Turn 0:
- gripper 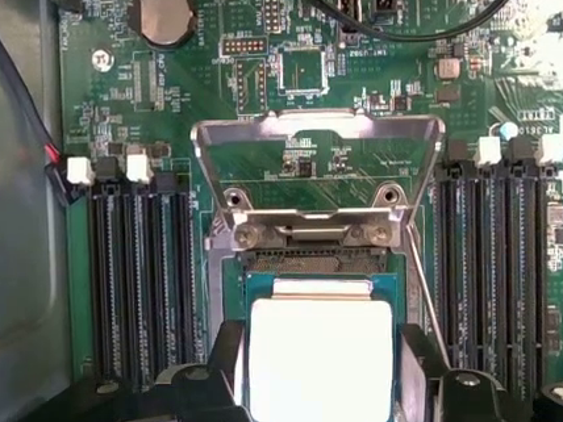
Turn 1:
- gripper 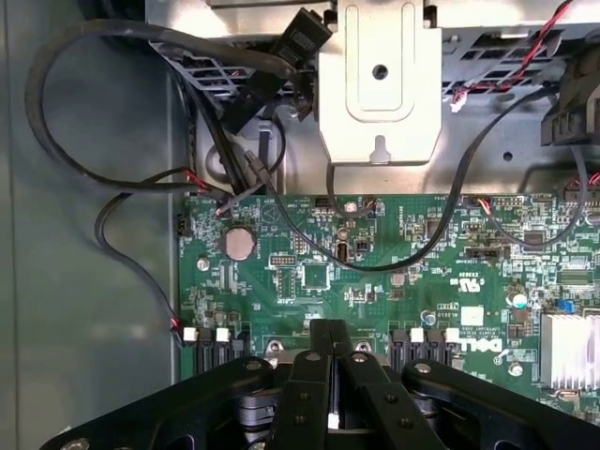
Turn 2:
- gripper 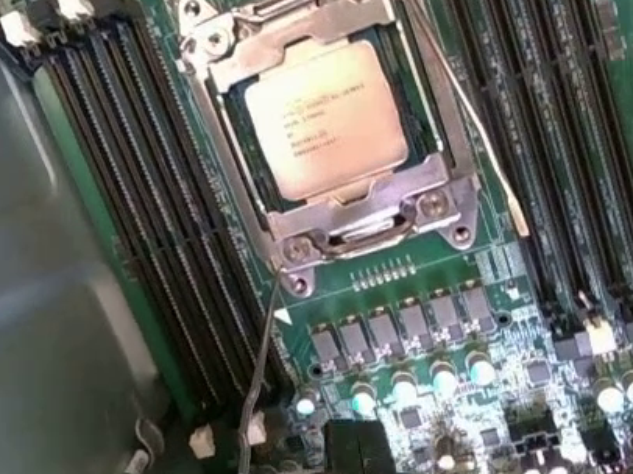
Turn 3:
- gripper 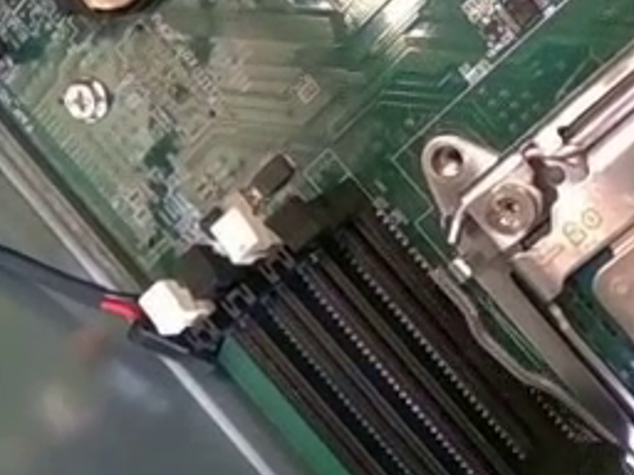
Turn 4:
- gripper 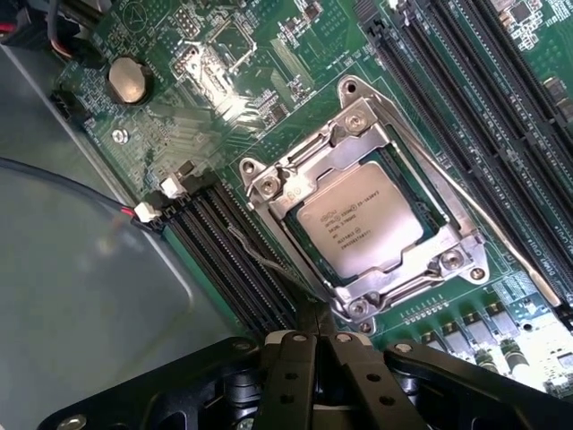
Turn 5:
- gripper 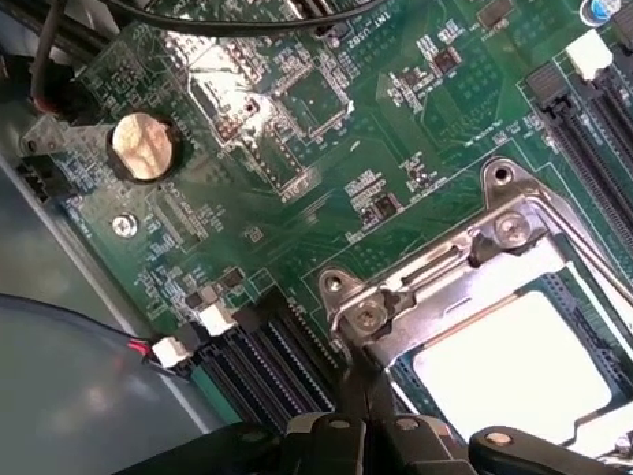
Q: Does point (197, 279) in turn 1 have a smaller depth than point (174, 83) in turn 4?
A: no
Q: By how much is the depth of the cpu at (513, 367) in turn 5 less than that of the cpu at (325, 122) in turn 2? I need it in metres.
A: 0.043
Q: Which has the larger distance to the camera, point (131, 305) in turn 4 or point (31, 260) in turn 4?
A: point (131, 305) in turn 4
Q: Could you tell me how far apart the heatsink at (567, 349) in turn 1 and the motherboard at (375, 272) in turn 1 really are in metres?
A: 0.120
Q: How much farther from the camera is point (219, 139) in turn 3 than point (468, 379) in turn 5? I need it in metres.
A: 0.030
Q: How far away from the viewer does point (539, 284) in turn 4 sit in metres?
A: 0.142
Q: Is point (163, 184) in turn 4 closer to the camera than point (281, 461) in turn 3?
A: yes
